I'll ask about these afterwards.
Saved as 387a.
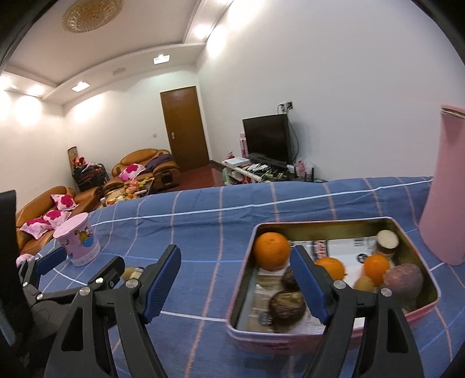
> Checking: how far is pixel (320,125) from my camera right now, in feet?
3.9 ft
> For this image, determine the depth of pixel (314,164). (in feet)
4.5 ft
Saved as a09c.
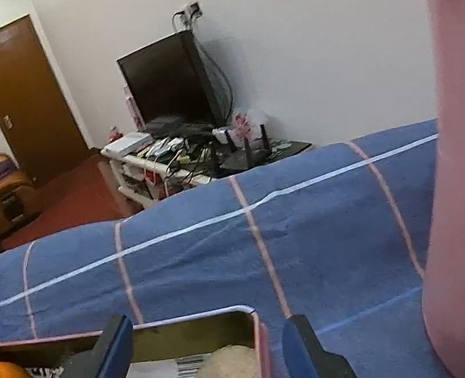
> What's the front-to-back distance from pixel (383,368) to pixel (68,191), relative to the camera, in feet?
10.5 ft
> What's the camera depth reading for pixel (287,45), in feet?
3.8 ft
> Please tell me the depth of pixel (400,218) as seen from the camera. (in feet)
0.7 ft
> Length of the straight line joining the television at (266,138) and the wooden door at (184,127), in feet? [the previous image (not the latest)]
9.8 ft
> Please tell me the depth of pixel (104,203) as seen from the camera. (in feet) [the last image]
9.1 ft
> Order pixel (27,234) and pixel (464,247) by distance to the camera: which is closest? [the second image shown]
pixel (464,247)
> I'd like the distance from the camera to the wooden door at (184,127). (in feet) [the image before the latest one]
13.1 ft
